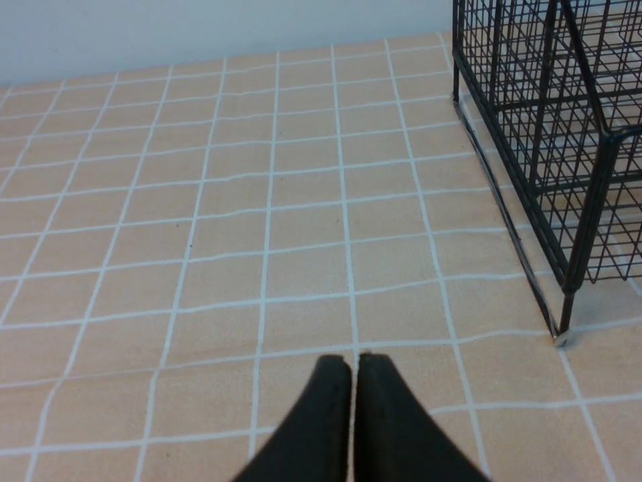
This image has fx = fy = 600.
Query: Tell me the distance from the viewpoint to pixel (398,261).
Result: Around 33.6 cm.
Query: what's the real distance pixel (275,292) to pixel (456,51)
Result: About 22.3 cm, straight-line.
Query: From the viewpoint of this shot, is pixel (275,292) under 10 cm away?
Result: no
